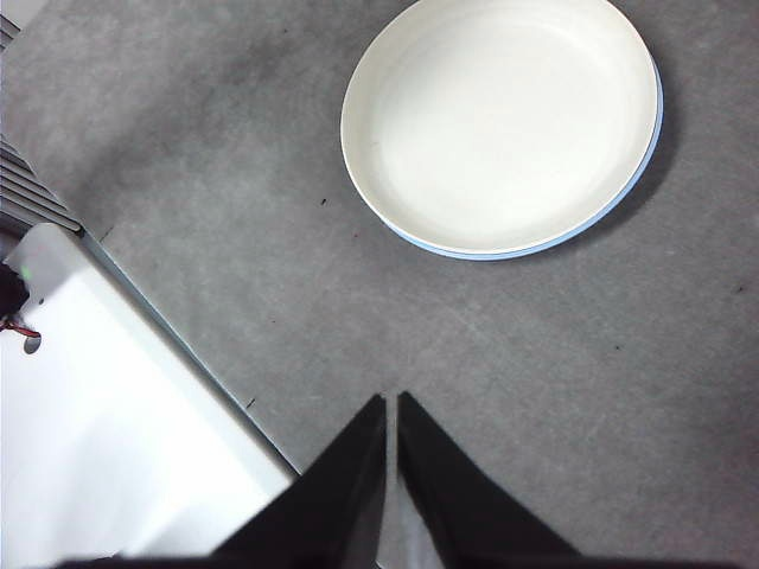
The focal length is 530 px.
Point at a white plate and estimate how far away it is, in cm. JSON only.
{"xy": [502, 119], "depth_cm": 37.4}
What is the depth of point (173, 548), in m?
0.357
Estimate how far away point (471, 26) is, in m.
0.400
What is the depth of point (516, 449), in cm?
31.0
